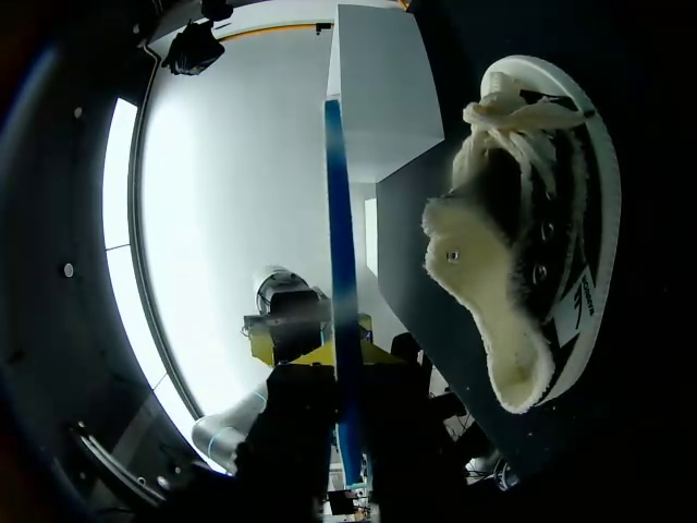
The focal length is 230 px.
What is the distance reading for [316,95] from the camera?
4.101ft

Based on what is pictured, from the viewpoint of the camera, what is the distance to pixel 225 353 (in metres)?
1.599

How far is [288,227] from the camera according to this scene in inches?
57.03

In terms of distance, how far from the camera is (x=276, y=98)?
1215 millimetres

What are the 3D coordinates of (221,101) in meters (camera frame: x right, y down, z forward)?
(-0.928, -1.133, 1.158)

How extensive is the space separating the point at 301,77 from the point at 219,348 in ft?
7.094

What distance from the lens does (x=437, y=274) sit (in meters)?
0.138

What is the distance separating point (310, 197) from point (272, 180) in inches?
11.04

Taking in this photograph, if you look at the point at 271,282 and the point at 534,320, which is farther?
the point at 271,282

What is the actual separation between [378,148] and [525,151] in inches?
10.86

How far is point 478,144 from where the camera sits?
0.100 metres

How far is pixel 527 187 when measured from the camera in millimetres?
71

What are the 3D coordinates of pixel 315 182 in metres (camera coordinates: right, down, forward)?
(-0.229, -0.497, 1.410)

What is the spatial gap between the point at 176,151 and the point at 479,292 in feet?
6.349

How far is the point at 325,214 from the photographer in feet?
4.836

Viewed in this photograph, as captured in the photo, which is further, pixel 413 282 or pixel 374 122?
pixel 413 282

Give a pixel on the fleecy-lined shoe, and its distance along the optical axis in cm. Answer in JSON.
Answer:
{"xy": [534, 218], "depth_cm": 7.0}

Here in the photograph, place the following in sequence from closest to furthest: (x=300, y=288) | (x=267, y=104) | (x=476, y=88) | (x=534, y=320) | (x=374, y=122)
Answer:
(x=534, y=320) < (x=476, y=88) < (x=374, y=122) < (x=300, y=288) < (x=267, y=104)

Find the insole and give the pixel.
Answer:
(339, 218)
